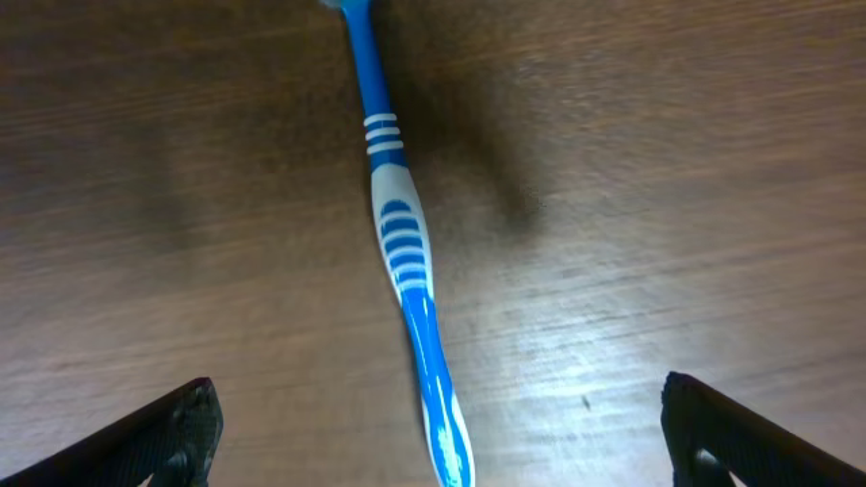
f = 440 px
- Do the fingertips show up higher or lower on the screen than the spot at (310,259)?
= lower
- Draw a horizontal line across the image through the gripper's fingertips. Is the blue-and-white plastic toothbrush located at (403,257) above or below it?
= above
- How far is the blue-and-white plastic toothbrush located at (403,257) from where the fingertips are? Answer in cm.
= 4.2
